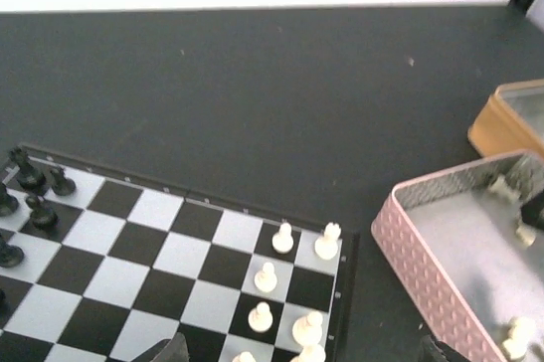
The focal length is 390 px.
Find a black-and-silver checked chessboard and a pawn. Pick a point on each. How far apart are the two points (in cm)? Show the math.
Black-and-silver checked chessboard: at (146, 260), depth ≈ 27.1 cm
Pawn: at (43, 215), depth ≈ 27.0 cm
Gap in the image plane ≈ 7.9 cm
Depth gap = 27.1 − 27.0 = 0.1 cm
Straight-line distance = √(gap in the image plane² + depth gap²) = √(7.9² + 0.1²) = 7.9 cm
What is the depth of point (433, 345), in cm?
8.6
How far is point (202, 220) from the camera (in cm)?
29.8
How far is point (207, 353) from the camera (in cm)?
24.2
